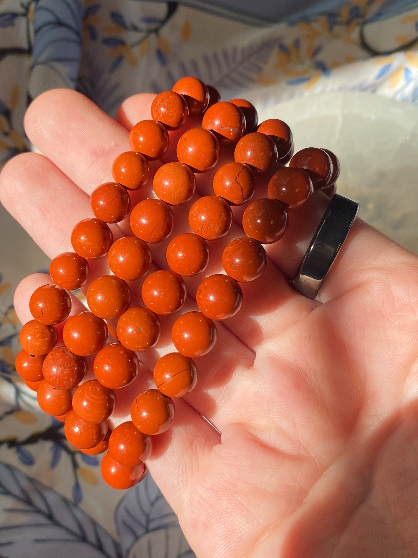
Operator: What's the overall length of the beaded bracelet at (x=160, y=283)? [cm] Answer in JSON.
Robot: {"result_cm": 6.9}
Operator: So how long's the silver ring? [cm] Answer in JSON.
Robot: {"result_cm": 2.0}
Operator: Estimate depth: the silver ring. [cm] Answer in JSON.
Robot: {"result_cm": 13.6}
